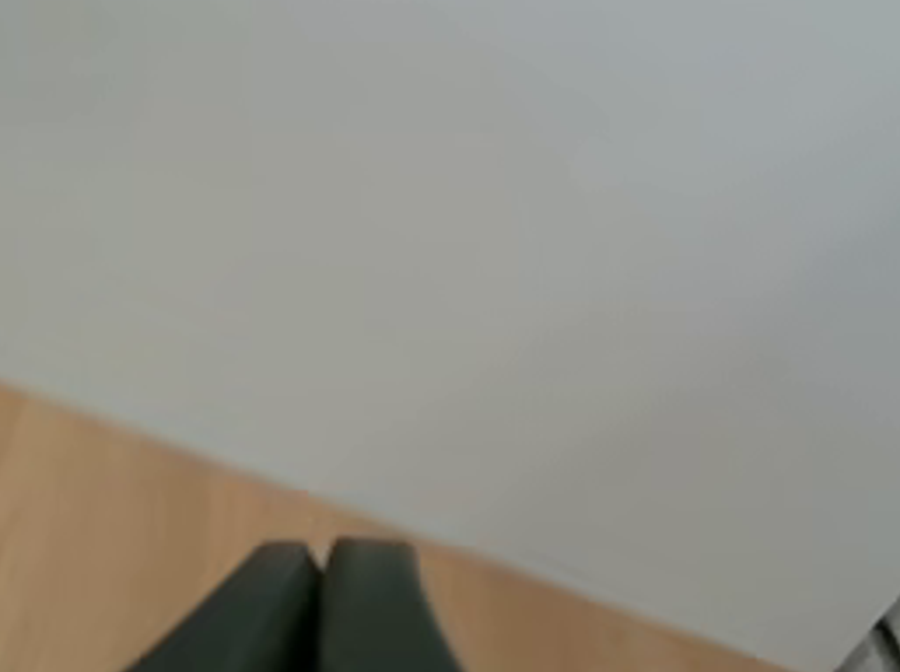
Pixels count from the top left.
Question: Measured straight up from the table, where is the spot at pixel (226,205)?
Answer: 113 millimeters

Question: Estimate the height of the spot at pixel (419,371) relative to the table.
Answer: 77 millimeters

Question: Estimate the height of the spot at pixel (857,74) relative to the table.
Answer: 268 millimeters

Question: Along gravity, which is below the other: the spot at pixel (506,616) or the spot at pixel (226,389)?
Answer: the spot at pixel (506,616)

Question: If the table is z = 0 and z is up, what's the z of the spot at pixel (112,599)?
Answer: 0 millimeters

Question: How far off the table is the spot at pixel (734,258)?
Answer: 180 millimeters

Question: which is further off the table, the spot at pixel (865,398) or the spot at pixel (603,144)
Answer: the spot at pixel (603,144)

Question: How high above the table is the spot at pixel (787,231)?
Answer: 200 millimeters

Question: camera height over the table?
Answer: 351 millimeters

